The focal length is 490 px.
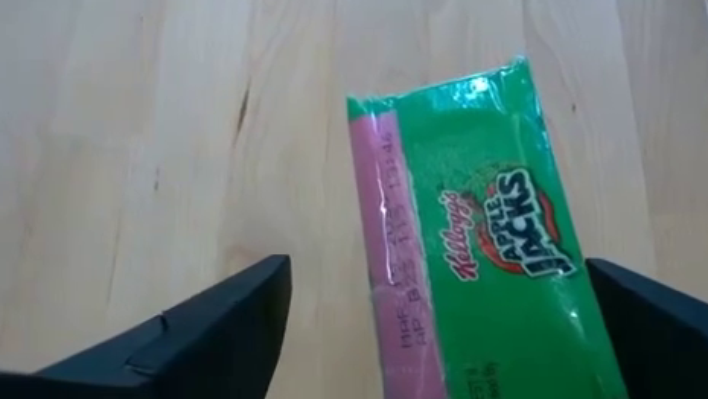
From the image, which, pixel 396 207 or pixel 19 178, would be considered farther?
pixel 19 178

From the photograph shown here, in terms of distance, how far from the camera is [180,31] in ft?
0.863

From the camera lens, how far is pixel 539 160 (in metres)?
0.089

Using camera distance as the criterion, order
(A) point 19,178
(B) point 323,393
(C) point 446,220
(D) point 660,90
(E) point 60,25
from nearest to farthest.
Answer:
(C) point 446,220, (B) point 323,393, (D) point 660,90, (A) point 19,178, (E) point 60,25

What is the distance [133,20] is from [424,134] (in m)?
0.234

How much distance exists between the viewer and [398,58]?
0.242 m

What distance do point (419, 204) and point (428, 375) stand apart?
0.096 feet

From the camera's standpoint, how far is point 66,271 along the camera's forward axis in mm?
230

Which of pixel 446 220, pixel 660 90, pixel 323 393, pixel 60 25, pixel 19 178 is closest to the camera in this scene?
pixel 446 220

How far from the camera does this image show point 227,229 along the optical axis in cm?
22.7

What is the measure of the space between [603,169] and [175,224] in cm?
19.5

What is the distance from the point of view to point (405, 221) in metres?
0.089

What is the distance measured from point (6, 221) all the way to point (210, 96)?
0.111m

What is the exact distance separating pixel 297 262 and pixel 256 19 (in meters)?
0.131

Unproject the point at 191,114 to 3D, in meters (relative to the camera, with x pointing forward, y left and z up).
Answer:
(0.247, 0.080, 0.042)

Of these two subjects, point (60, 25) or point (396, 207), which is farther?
point (60, 25)

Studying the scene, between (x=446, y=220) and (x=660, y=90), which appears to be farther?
(x=660, y=90)

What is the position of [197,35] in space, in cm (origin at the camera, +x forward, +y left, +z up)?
(26.1, 8.1, 8.5)

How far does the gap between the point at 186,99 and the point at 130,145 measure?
3.5 cm

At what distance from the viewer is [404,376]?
8.3cm

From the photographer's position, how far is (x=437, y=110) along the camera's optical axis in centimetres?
9.6

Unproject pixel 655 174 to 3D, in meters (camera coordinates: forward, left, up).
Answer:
(0.210, -0.135, 0.011)

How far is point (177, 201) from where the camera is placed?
0.234 m
